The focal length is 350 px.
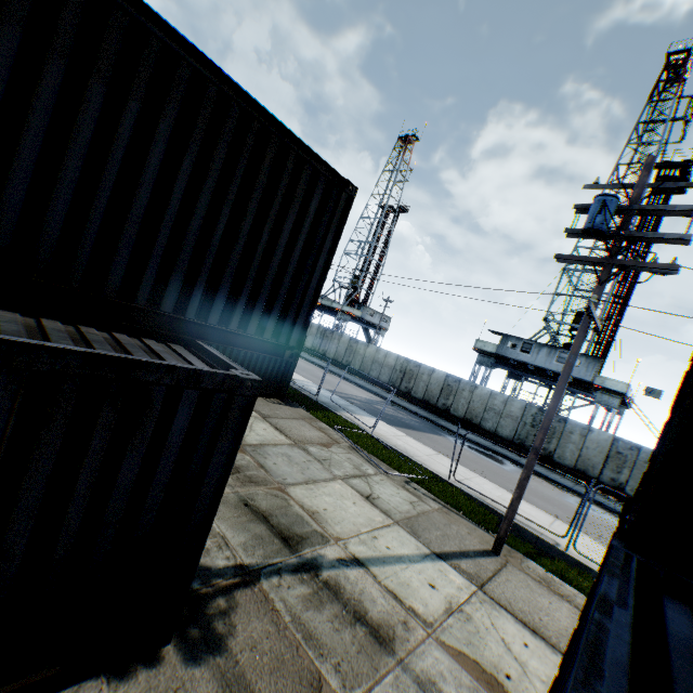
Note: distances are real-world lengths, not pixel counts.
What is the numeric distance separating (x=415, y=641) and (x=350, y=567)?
1.43 m

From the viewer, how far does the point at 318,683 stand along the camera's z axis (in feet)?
12.6

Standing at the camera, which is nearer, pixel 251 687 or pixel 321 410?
pixel 251 687

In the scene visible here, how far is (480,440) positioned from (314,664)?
21.5m

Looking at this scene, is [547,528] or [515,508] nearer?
[515,508]

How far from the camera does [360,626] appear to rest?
4.81 m

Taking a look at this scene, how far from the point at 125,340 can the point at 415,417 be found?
2224 centimetres

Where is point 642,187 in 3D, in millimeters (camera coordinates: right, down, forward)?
(6741, -3611, 7887)

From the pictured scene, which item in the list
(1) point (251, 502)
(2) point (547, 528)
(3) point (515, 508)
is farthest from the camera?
(2) point (547, 528)

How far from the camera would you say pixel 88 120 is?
321 centimetres

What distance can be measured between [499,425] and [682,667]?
2496 cm

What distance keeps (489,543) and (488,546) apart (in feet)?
0.74

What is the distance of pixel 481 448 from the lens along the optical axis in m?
21.5

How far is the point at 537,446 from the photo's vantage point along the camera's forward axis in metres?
8.16

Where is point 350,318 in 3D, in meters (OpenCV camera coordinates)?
(0.54, -3.91, 49.12)

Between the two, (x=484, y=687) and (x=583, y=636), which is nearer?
(x=583, y=636)

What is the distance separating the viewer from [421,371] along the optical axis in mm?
29016

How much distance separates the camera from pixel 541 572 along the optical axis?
8.23m

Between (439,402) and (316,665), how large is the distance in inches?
973

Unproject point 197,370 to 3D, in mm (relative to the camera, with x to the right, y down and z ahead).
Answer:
(-1333, 218, 3102)

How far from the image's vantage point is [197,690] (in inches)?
133

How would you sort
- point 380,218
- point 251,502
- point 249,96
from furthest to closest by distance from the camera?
point 380,218
point 251,502
point 249,96

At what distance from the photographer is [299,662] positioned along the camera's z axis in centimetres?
402
